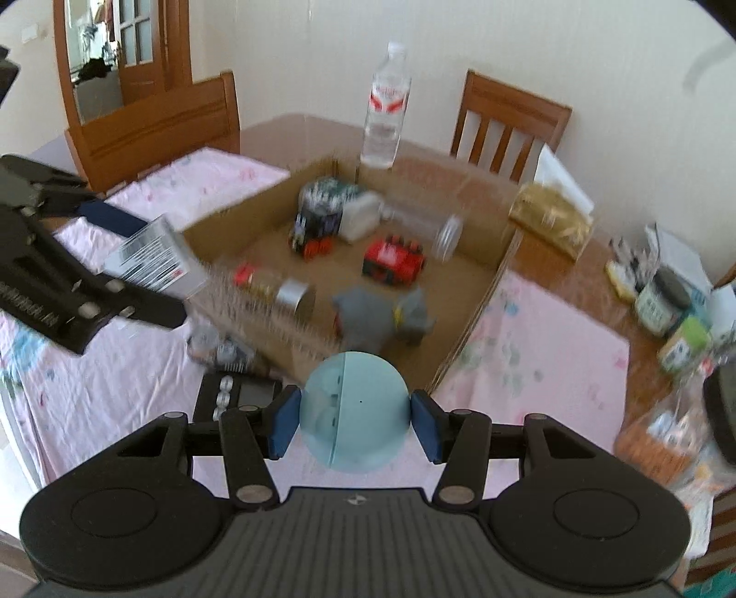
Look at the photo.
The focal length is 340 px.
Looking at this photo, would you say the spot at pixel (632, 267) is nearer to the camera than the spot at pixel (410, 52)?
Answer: yes
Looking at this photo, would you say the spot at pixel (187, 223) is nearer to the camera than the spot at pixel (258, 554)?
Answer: no
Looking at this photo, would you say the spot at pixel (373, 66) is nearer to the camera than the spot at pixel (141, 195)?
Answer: no
